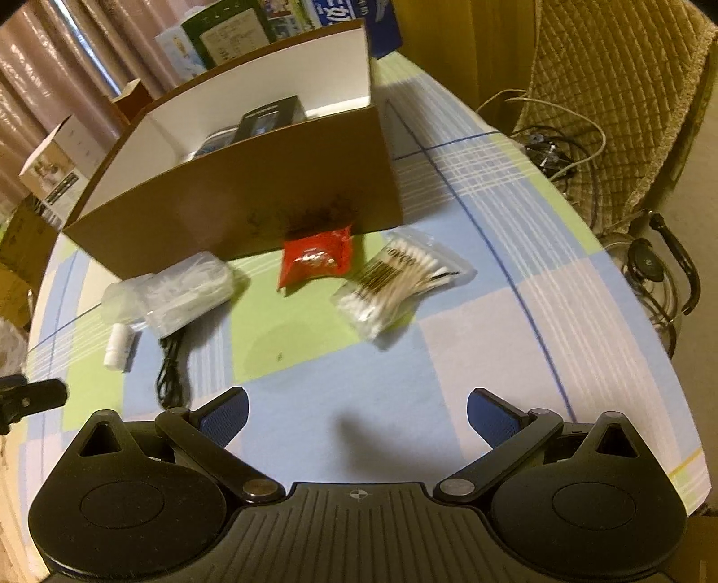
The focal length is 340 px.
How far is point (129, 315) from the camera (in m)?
0.311
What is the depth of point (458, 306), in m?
0.229
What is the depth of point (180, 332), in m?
0.273
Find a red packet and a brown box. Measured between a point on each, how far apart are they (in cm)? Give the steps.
Red packet: pixel (322, 254), depth ~ 24.8 cm
Brown box: pixel (153, 207), depth ~ 23.4 cm
Gap in the image plane ~ 15.2 cm
Depth gap = 24.8 - 23.4 = 1.4 cm
Total distance = sqrt(gap in the image plane**2 + depth gap**2) = sqrt(15.2**2 + 1.4**2) = 15.3 cm
